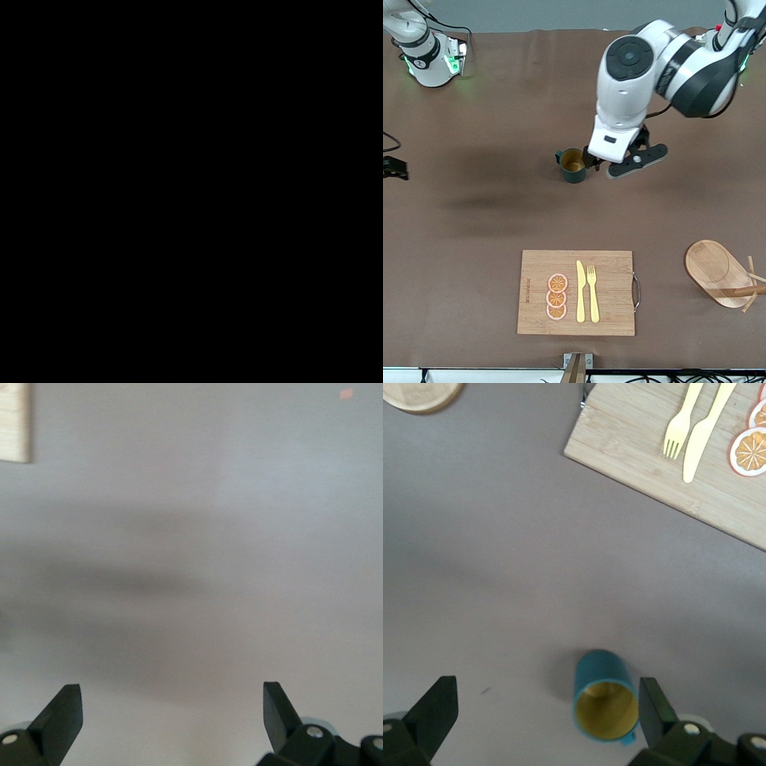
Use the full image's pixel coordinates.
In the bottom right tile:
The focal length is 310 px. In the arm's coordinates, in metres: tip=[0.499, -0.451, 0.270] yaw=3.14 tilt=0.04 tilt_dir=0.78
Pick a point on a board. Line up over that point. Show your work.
Board: pixel (645, 455)
Spot straight below the gripper: (565, 598)
Error right in the image: about 0.108 m
Error up in the image: about 0.190 m
Image right, in the arm's axes = (cos(yaw), sin(yaw)) = (cos(3.14), sin(3.14)) = (-1.000, 0.002)
Image up, in the arm's axes = (-sin(yaw), cos(yaw)) = (-0.002, -1.000)
Move = error right * image right + error up * image up = 0.108 * (-1.000, 0.002) + 0.190 * (-0.002, -1.000) = (-0.108, -0.190) m
New position = tip + move = (0.499, -0.451) + (-0.108, -0.190) = (0.391, -0.641) m
Distance to move = sqrt((-0.108)^2 + (-0.190)^2) = 0.219 m
Already lined up (within 0.02 m)? 0.219 >= 0.02, so no
